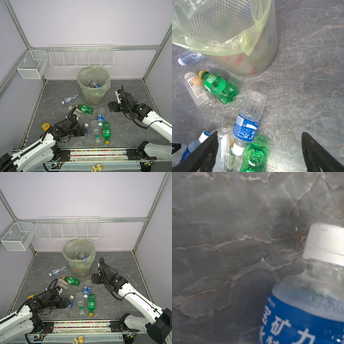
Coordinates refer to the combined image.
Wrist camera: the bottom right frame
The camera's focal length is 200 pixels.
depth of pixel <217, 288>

approximately 0.138 meters

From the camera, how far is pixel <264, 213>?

approximately 0.143 meters

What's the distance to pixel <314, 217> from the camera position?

approximately 0.154 meters

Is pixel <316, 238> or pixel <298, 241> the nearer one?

pixel <316, 238>

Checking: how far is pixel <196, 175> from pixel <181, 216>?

approximately 0.025 meters

